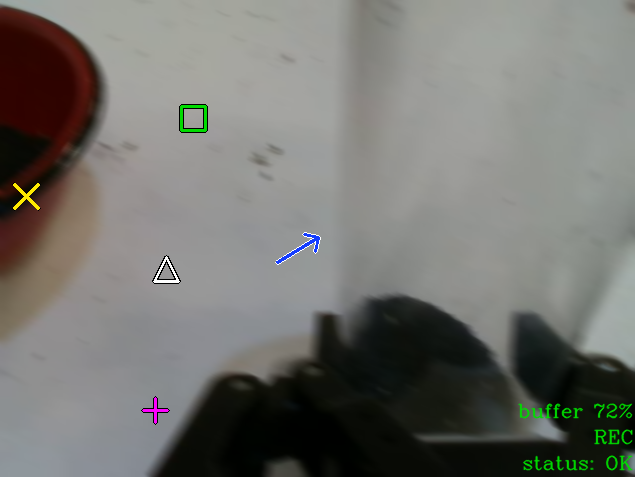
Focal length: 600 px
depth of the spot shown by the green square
309 millimeters.
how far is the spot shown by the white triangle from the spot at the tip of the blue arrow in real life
64 millimeters.
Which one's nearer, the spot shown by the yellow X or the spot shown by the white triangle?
The spot shown by the yellow X.
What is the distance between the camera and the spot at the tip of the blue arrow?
257 millimeters.
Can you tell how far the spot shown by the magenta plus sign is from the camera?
199 millimeters.
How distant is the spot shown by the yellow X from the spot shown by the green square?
138 millimeters.
